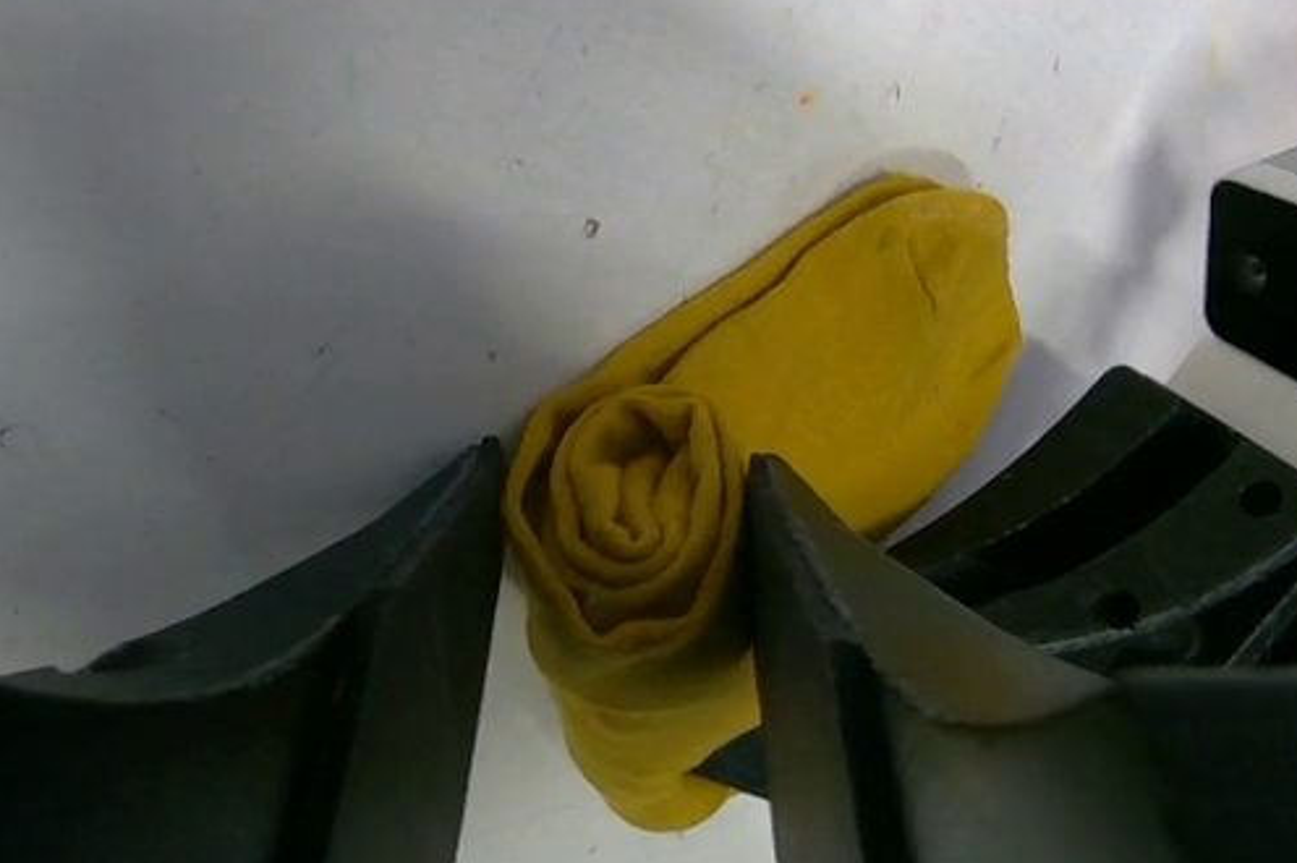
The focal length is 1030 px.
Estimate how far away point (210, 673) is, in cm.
6.8
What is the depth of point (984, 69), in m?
0.189
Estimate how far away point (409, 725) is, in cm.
9.2
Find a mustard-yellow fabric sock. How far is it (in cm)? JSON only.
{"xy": [856, 349], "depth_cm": 17.8}
